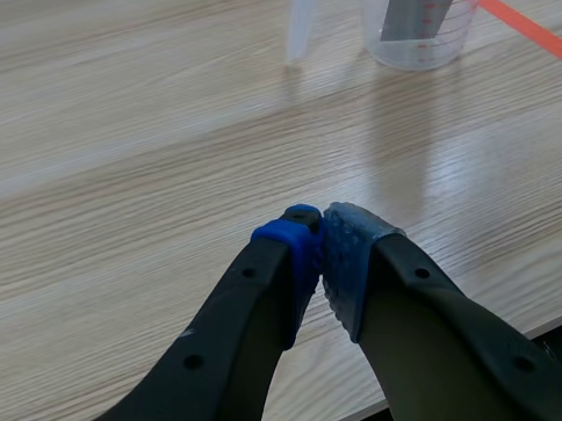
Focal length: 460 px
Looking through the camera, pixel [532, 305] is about twenty-one centimetres away.
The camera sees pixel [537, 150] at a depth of twenty-seven centimetres.
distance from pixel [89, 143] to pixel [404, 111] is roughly twenty-two centimetres
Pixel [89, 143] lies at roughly thirty-two centimetres from the camera.
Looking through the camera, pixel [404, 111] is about thirty-one centimetres away.
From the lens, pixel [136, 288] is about twenty-four centimetres away.
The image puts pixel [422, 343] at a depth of eight centimetres.
